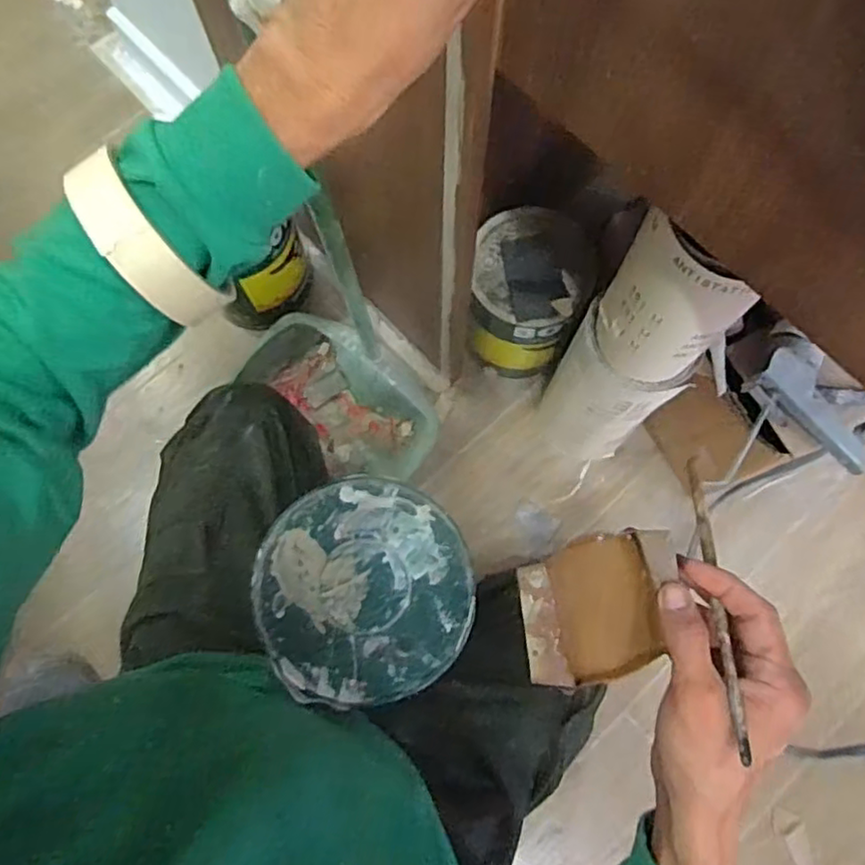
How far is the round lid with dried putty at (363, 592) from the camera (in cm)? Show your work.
Edge pixels: (363, 474), (363, 707)
Physical span across the line of sight ≈ 18.2 cm
Apparent span = 707 − 474 = 233 px
Focal length ≈ 650 px
Distance from the camera = focal length × physical span / apparent span = 650 × 18.2 / 233 = 50.8 cm
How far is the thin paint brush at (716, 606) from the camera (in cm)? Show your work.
Edge pixels: (690, 458), (745, 766)
Physical span across the line of sight ≈ 18.6 cm
Apparent span = √((745 − 690)² + (766 − 458)²) = 313 px
Distance from the camera = focal length × physical span / apparent span = 650 × 18.6 / 313 = 38.6 cm
